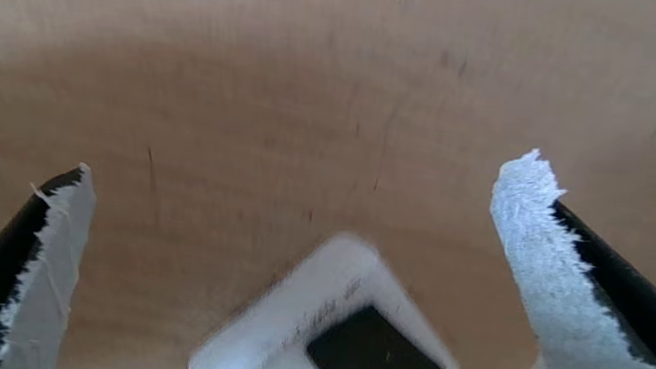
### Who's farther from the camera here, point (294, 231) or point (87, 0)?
It's point (294, 231).

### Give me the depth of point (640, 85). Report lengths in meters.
Somewhere near 0.214m.

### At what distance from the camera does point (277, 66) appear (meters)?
Approximately 0.170m.

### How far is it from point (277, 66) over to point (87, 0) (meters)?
Roughly 0.055m.

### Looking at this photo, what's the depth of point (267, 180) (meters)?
About 0.171m.

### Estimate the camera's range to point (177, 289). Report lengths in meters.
Depth: 0.165m.

